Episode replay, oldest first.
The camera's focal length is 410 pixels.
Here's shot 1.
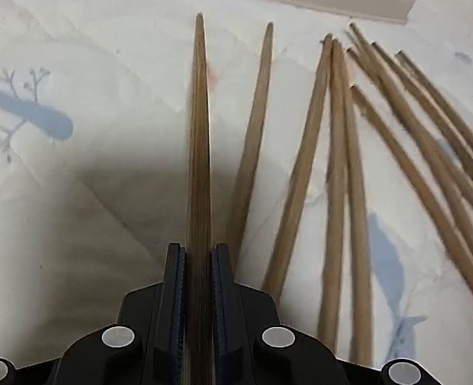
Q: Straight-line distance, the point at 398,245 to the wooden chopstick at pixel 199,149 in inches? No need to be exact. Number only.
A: 4
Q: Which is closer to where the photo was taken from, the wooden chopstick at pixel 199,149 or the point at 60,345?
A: point at 60,345
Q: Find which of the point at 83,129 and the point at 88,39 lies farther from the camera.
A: point at 88,39
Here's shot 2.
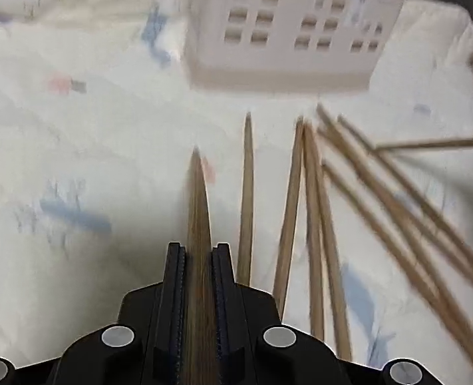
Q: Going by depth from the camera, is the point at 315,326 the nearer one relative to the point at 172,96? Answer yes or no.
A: Yes
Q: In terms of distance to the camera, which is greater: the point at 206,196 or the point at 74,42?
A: point at 74,42
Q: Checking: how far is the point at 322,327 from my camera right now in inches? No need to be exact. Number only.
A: 9
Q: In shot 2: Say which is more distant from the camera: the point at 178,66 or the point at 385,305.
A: point at 178,66
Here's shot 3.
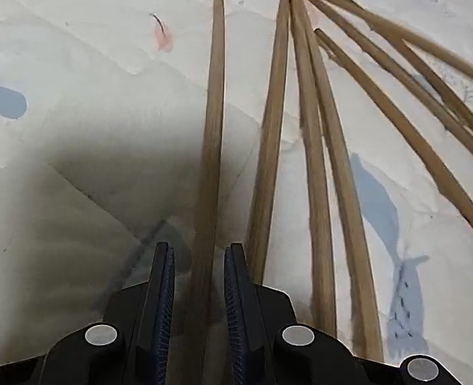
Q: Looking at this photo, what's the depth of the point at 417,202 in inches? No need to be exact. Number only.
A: 7
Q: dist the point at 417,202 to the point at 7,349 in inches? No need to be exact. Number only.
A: 7
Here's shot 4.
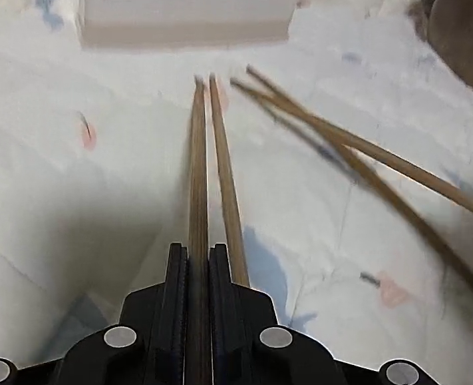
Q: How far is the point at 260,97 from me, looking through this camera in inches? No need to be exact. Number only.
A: 12
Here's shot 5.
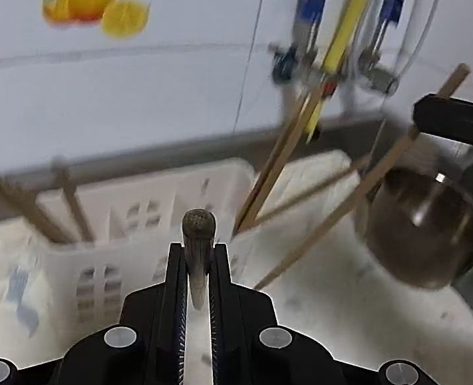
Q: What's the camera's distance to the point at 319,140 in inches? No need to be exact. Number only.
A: 23
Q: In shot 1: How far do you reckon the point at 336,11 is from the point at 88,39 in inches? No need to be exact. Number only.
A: 8
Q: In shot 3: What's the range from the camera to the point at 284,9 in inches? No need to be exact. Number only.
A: 9
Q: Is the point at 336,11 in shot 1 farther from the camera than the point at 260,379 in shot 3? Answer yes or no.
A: Yes
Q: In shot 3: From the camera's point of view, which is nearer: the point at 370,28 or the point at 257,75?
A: point at 257,75
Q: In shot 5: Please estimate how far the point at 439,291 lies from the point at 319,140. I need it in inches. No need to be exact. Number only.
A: 11
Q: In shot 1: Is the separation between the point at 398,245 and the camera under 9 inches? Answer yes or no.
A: Yes
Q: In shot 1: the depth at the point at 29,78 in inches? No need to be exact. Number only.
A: 7
